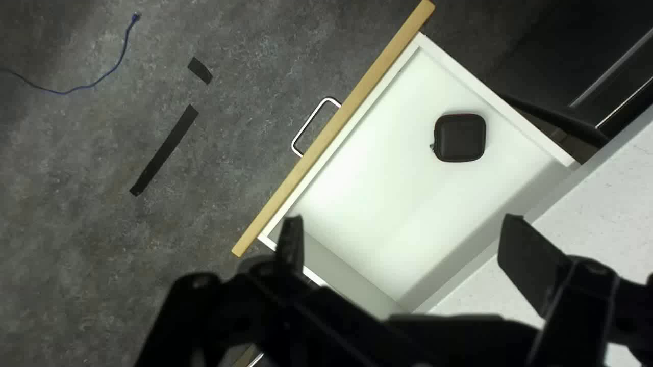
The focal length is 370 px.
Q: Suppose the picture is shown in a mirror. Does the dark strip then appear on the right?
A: yes
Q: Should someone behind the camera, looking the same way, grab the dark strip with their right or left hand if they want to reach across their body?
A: right
